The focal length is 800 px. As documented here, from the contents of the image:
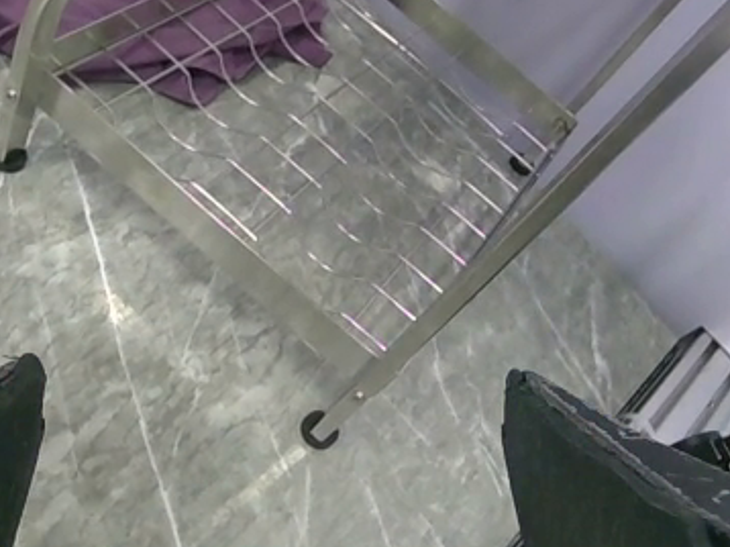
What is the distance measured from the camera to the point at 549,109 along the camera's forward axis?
701 millimetres

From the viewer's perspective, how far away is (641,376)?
0.677m

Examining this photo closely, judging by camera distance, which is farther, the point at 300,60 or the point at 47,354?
the point at 300,60

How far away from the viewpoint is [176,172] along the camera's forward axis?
0.551 meters

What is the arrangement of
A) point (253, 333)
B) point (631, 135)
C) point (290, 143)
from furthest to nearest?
point (290, 143) → point (253, 333) → point (631, 135)

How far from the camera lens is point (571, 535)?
0.363 feet

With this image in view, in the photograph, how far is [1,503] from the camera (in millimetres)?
125

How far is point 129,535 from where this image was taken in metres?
0.398

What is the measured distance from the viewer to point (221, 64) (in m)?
0.567

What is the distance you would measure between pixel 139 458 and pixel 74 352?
0.071 m

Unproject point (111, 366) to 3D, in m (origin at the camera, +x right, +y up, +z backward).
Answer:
(-0.145, -0.053, -0.445)

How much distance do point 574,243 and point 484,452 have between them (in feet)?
0.859

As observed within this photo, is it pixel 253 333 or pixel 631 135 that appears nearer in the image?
pixel 631 135

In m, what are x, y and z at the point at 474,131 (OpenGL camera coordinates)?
(0.100, 0.132, -0.756)

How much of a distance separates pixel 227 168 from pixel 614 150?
1.099 ft

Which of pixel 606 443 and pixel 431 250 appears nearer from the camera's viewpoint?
pixel 606 443

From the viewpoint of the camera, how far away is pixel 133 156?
44.6 cm

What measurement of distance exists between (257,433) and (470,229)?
28.5 centimetres

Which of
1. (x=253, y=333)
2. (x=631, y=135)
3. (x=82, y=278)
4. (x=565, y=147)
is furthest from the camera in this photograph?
(x=565, y=147)

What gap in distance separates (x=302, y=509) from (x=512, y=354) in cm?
22.9

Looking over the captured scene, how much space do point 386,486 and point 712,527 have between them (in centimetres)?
42.9

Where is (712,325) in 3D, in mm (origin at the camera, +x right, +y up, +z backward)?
(317, -48, -752)

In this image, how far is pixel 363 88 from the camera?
710mm
